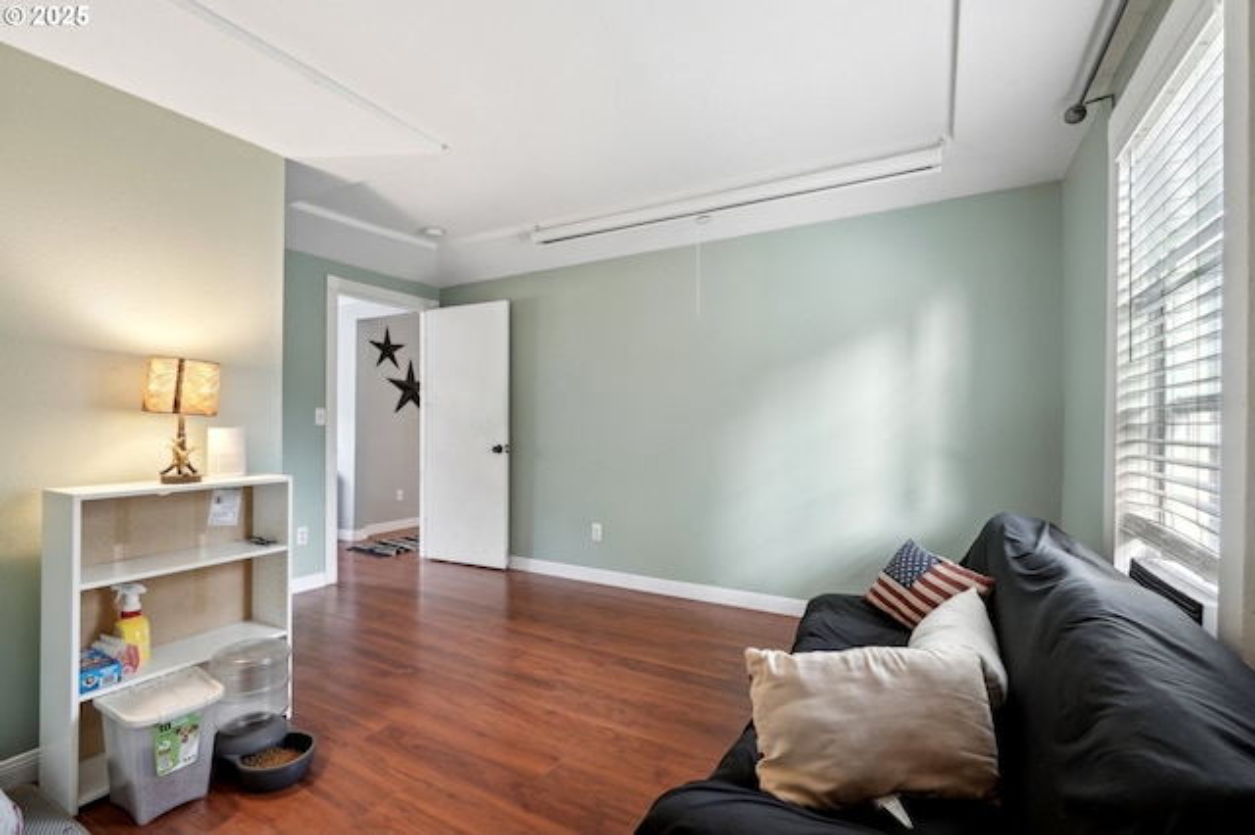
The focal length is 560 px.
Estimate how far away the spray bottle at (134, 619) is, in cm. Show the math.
Opposite edges: (134, 582), (138, 666)
True size ≈ 28.3 cm
Size in the image = √((138 − 134)² + (666 − 582)²) = 84 px
Depth = focal length × true size / size in the image = 560 × 28.3 / 84 = 188.7 cm
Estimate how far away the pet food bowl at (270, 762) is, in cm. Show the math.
Opposite edges: (235, 782), (316, 744)
True size ≈ 29.5 cm
Size in the image = √((316 − 235)² + (782 − 744)²) = 89 px
Depth = focal length × true size / size in the image = 560 × 29.5 / 89 = 185.6 cm
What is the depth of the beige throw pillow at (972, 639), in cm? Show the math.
Opposite edges: (914, 628), (1006, 694)
True size ≈ 29.0 cm
Size in the image = √((1006 − 914)² + (694 − 628)²) = 113 px
Depth = focal length × true size / size in the image = 560 × 29.0 / 113 = 143.7 cm
